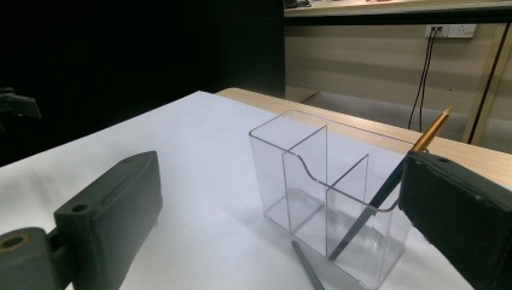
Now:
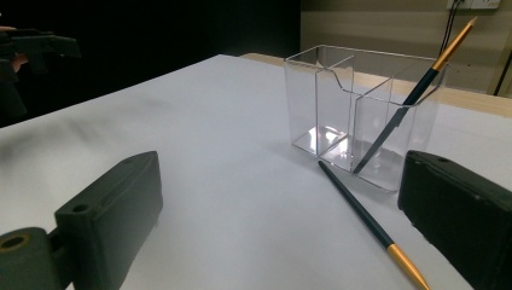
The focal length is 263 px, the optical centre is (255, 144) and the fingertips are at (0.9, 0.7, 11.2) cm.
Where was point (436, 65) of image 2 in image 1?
[415, 149]
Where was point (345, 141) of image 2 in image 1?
[320, 215]
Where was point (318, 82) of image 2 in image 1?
[285, 163]
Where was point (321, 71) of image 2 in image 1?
[287, 154]
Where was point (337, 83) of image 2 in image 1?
[305, 170]
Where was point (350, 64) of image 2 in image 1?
[321, 138]
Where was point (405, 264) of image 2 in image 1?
out of view
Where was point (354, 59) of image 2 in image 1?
[326, 129]
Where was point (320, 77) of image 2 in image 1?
[287, 159]
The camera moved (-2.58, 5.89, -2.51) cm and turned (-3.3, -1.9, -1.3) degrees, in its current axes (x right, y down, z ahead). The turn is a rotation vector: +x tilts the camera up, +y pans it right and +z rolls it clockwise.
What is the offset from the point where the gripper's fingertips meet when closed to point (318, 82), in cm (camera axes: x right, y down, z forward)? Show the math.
Same point in image 1: (285, 163)
Lens distortion: small
Without the rotation = (285, 163) rotated by (3.3, 1.9, 1.3) degrees = (294, 149)
Parallax in y = 149 - 82 = 67 px
Pixels from centre = 149 - 144 = 5 px
Depth = (focal length * move down - pixels from centre * move ahead) / parallax = (263 * 5.89 - 5 * (-2.51)) / 67 = (1549.07 - (-12.55)) / 67 = 1561.62 / 67 = 23.3 cm
Right of the camera = (x - centre x) * depth / focal length = (318 - 255) * 23.3 / 263 = 5.6 cm
Down from the camera = (y - centre y) * depth / focal length = (82 - 144) * 23.3 / 263 = -5.5 cm
Offset = (right, down, depth) - fingertips = (5.6, -5.5, 23.3) - (0.9, 0.7, 11.2) = (4.7, -6.2, 12.1) cm
Between the fingers? no
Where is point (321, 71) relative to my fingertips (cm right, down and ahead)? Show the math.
Same point in image 1: (287, 154)
Lens distortion: small
Without the rotation = (287, 154) rotated by (3.3, 1.9, 1.3) degrees = (296, 140)
Parallax in y = 140 - 71 = 69 px
Pixels from centre = 140 - 144 = -4 px
Depth = (focal length * move down - pixels from centre * move ahead) / parallax = (263 * 5.89 - (-4) * (-2.51)) / 69 = (1549.07 - 10.04) / 69 = 1539.03 / 69 = 22.3 cm
Right of the camera = (x - centre x) * depth / focal length = (321 - 255) * 22.3 / 263 = 5.6 cm
Down from the camera = (y - centre y) * depth / focal length = (71 - 144) * 22.3 / 263 = -6.2 cm
Offset = (right, down, depth) - fingertips = (5.6, -6.2, 22.3) - (0.9, 0.7, 11.2) = (4.7, -6.9, 11.1) cm
Between the fingers? no
